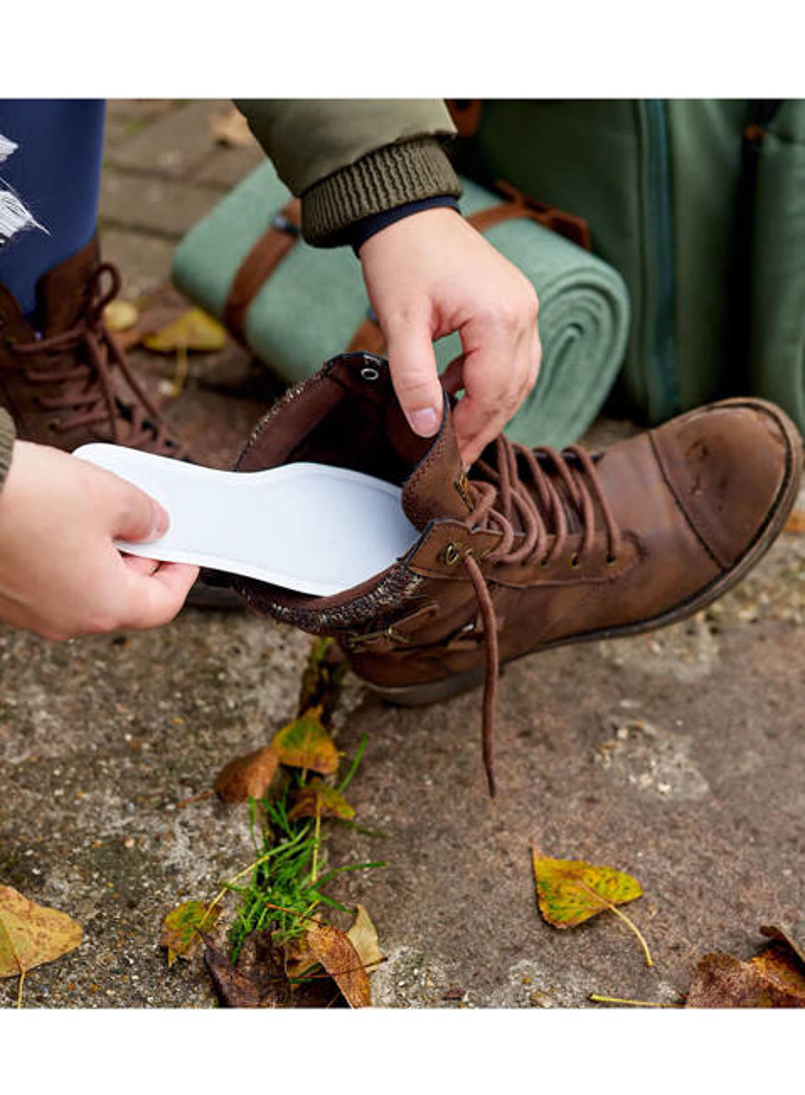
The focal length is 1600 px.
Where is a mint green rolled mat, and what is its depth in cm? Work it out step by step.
Pixel: (341, 304)
Opposite edges: (175, 253), (623, 347)
Span in the image = √((623 - 175)² + (347 - 253)²) = 458 px
Real span ≈ 32.7 cm
Distance = focal length · real span / span in the image = 1600 · 32.7 / 458 = 114.2 cm
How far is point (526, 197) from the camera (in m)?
1.152
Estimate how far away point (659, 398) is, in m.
1.173
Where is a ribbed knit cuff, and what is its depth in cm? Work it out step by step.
Pixel: (374, 189)
Opposite edges: (302, 221), (445, 157)
Span in the image = √((445 - 302)² + (221 - 157)²) = 157 px
Real span ≈ 8.7 cm
Distance = focal length · real span / span in the image = 1600 · 8.7 / 157 = 88.7 cm
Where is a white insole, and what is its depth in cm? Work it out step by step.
Pixel: (270, 519)
Opposite edges: (74, 455), (411, 543)
Span in the image = √((411 - 74)² + (543 - 455)²) = 348 px
Real span ≈ 19.3 cm
Distance = focal length · real span / span in the image = 1600 · 19.3 / 348 = 88.7 cm
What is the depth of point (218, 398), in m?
1.272
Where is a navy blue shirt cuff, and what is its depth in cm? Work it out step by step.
Pixel: (394, 216)
Opposite edges: (346, 240), (452, 196)
Span in the image = √((452 - 346)² + (240 - 196)²) = 115 px
Real span ≈ 6.4 cm
Distance = focal length · real span / span in the image = 1600 · 6.4 / 115 = 89.0 cm
